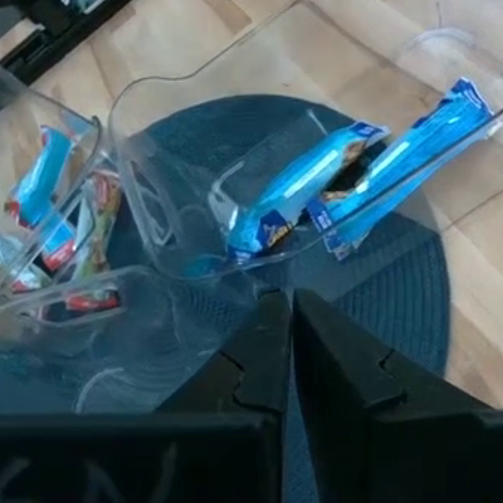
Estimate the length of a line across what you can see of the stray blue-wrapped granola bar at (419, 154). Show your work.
Actual size ≈ 12.7 cm
Edges: (325, 231), (483, 102)
Size in pixels = √((483 − 325)² + (231 − 102)²) = 204 px
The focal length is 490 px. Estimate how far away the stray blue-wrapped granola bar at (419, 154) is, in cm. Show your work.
Depth = focal length × actual size ÷ size in pixels = 490 × 12.7 ÷ 204 = 30.5 cm
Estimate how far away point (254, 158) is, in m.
0.386
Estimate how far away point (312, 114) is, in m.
0.380
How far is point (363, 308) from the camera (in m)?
0.290
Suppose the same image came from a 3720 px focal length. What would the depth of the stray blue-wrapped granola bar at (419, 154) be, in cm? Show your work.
Depth = focal length × actual size ÷ size in pixels = 3720 × 12.7 ÷ 204 = 231.6 cm
